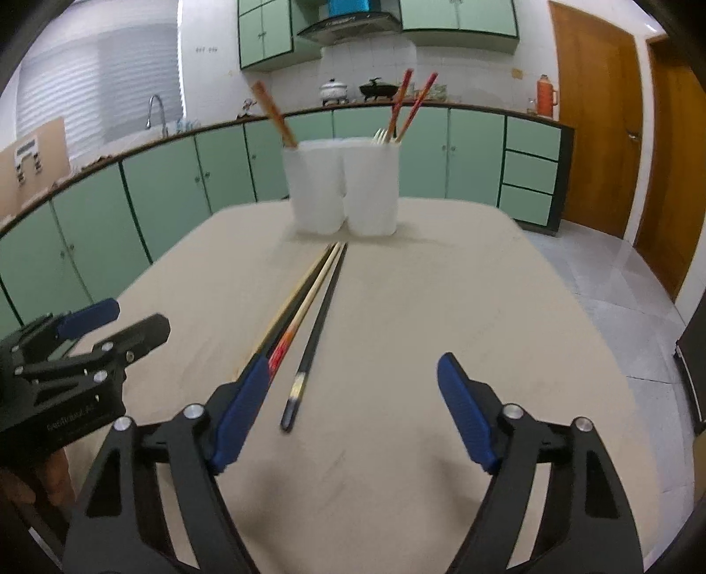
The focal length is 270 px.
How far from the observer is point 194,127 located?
1.56 meters

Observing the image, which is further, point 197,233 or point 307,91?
point 307,91

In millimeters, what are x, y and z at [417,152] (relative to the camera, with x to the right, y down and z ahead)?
(420, -905, 1590)

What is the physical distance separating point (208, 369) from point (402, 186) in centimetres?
184.3

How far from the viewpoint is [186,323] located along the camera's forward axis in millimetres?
222

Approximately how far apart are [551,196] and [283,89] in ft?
8.45

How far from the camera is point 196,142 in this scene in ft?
3.98

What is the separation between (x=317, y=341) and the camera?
0.653 ft

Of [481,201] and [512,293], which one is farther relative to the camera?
[481,201]

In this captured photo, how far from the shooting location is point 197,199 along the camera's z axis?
1.36m

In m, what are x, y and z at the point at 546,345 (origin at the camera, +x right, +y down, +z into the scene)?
(0.155, 0.045, 0.174)

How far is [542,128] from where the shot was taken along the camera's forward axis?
43.66 inches

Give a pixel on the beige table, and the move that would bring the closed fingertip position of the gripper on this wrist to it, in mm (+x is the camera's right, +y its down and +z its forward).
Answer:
[463, 287], offset (104, -38, 115)

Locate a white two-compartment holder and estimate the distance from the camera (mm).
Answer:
(344, 186), 320 mm

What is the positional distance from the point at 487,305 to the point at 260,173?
1.99 m

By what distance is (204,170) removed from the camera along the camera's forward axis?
133.2 cm

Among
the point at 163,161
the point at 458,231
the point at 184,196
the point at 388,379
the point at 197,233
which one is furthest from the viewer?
the point at 184,196

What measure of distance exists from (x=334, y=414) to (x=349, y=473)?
0.04 m

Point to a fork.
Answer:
(380, 135)

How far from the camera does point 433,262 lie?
0.928ft
